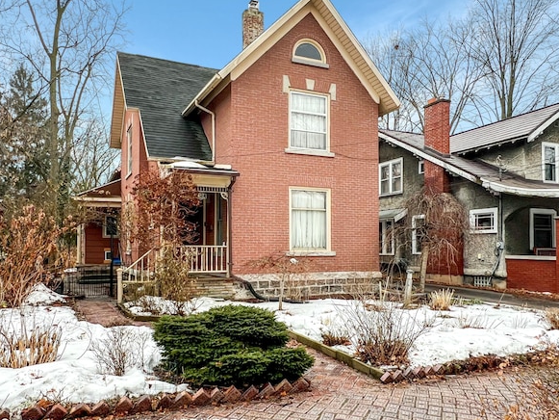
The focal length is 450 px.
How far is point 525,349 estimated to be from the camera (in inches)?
267

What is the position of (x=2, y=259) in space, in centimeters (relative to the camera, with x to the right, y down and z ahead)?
(-516, 92, 835)

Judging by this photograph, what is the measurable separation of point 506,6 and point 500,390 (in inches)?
1118

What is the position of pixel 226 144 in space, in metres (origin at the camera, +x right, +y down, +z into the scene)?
(-1.57, -1.92, 13.37)

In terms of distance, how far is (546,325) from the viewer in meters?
8.38

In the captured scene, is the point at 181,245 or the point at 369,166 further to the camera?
the point at 369,166

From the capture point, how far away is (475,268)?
17024 millimetres

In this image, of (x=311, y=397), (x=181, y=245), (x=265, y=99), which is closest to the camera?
(x=311, y=397)

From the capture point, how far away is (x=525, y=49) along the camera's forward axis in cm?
2664

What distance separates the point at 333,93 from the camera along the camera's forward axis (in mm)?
14397

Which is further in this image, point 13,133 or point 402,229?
point 13,133

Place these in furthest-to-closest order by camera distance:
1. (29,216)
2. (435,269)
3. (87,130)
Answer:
(87,130)
(435,269)
(29,216)

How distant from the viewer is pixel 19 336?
5.62 meters

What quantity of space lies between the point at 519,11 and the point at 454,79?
4992 mm

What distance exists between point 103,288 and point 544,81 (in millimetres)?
25163

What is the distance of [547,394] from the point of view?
3.28 m

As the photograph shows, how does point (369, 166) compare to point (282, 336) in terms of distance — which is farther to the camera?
point (369, 166)

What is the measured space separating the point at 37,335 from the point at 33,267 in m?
2.39

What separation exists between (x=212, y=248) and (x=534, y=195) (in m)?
10.6

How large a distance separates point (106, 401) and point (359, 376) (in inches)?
118

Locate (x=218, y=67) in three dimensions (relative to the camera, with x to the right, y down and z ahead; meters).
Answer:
(-2.75, -6.43, 20.49)

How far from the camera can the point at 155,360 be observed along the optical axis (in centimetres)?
553

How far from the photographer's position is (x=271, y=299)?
12579mm
